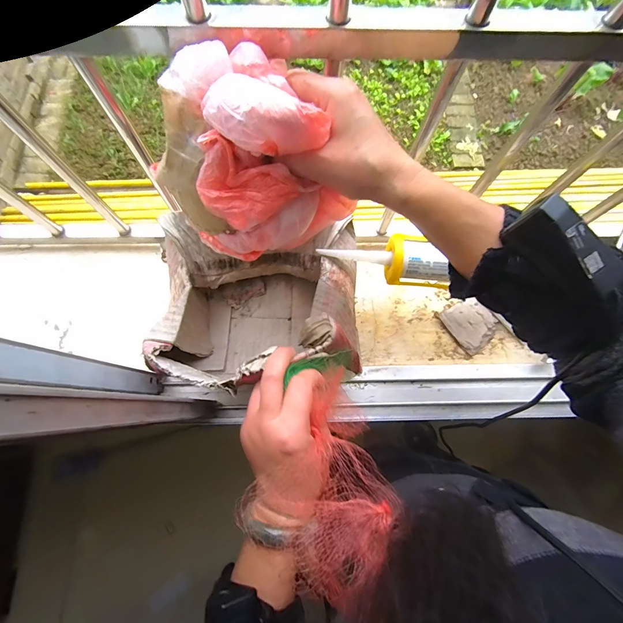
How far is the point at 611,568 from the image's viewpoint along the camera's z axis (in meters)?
0.183

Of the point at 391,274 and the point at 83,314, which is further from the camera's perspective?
the point at 83,314

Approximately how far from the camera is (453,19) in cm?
23.6

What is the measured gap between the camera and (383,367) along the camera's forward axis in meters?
0.440

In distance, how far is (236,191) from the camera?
25.6 cm

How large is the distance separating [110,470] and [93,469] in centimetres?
11.6

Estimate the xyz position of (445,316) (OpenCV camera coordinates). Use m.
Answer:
(0.198, 0.007, 0.483)

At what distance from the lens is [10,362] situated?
0.195 metres

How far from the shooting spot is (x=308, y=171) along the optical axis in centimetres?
25.5

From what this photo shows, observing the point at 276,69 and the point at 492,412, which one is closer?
the point at 276,69

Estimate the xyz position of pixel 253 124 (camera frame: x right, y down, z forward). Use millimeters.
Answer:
(-37, -120, 209)

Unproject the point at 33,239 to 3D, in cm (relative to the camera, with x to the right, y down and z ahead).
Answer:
(-45.8, -11.8, 53.7)

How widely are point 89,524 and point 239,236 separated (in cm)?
200.3

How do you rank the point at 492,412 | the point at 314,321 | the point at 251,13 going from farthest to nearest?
the point at 492,412 → the point at 314,321 → the point at 251,13

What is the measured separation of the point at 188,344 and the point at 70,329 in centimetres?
19.5

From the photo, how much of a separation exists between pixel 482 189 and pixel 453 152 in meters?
2.519

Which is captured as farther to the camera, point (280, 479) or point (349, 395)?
point (349, 395)

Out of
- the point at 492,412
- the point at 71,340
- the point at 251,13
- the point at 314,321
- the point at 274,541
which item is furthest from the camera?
the point at 71,340

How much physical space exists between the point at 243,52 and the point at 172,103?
6.2 cm

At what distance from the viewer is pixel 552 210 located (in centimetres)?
19.5

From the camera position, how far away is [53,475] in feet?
4.743

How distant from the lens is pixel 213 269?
43.3 centimetres

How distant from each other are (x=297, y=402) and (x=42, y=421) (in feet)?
0.574
